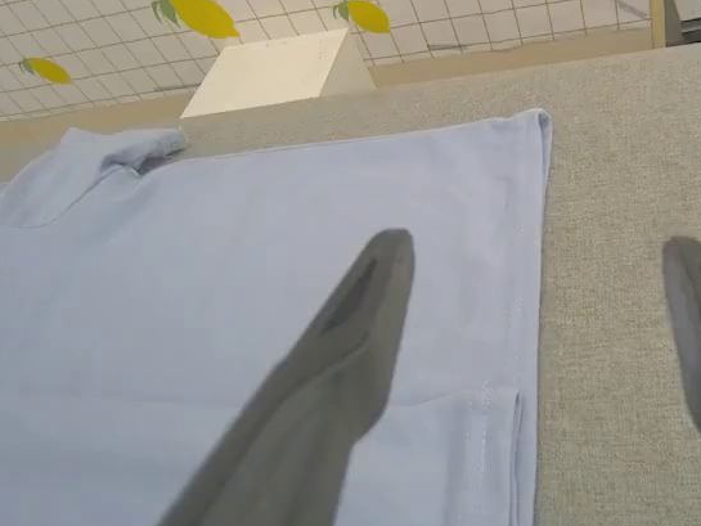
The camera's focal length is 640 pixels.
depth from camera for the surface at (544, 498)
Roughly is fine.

23 centimeters

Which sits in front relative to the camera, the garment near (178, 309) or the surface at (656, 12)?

the garment near (178, 309)

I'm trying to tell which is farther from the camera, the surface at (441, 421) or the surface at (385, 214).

the surface at (385, 214)

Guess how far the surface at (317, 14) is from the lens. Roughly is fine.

90 centimeters

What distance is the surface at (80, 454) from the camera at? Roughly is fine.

32 centimeters

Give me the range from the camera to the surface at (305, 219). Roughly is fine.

37 centimeters

